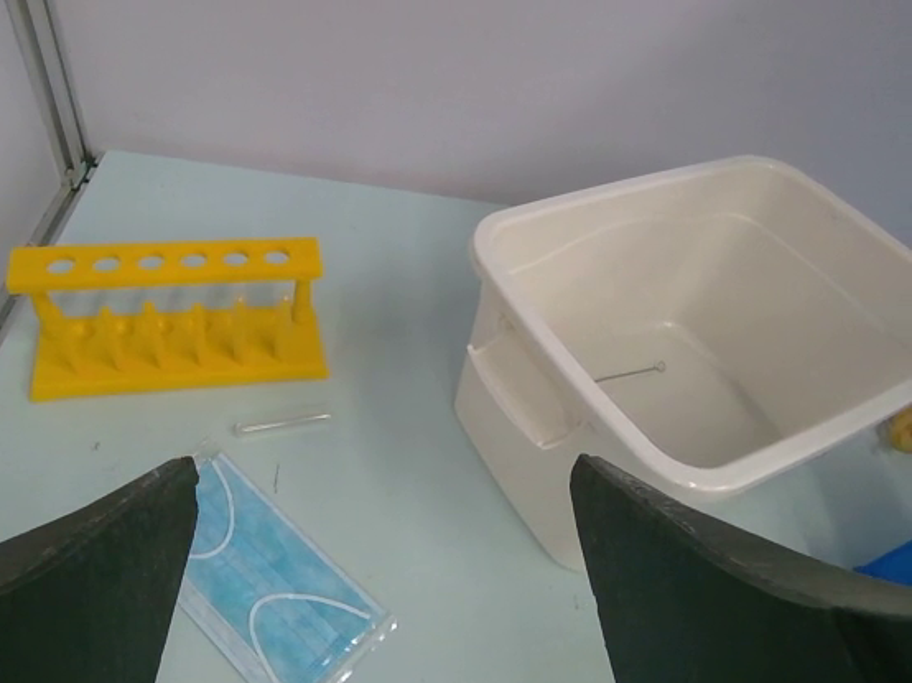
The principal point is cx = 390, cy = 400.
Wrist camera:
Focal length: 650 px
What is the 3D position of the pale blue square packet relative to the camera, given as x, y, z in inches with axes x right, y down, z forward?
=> (-2.9, 5.6, 17.1)
